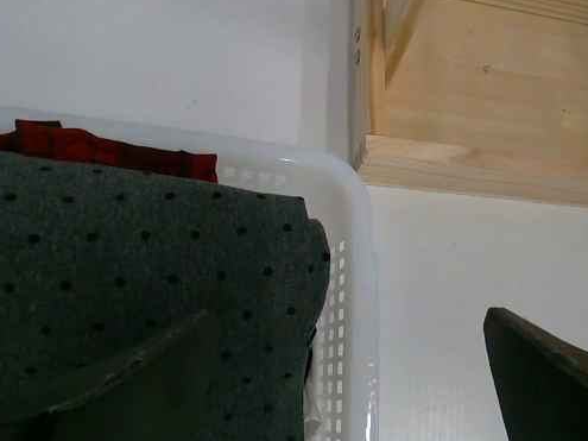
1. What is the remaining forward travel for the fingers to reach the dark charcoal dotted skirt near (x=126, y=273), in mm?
46 mm
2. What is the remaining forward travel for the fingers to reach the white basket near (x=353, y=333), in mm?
49 mm
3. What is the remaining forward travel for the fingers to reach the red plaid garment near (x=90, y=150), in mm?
121 mm
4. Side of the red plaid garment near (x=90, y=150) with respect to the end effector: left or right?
left
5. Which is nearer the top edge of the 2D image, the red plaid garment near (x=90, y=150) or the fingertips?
the red plaid garment near (x=90, y=150)
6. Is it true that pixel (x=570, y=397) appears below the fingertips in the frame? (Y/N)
Y
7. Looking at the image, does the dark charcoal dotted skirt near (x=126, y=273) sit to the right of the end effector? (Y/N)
N
